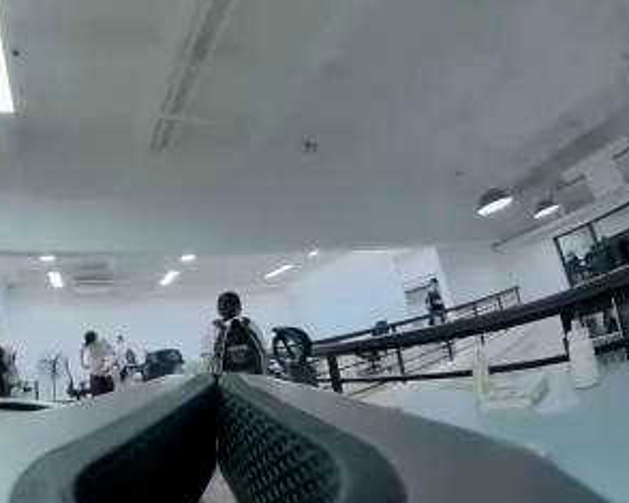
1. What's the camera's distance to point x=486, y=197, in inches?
Approx. 178.9 in.
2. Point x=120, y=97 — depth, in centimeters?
Approx. 243.5 cm.
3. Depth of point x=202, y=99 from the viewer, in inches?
Approx. 117.7 in.
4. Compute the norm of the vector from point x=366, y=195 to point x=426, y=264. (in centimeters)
Approx. 228.9 cm.
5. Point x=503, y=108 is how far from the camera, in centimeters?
Approx. 472.5 cm.
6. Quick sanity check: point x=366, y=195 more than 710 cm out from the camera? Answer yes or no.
No.
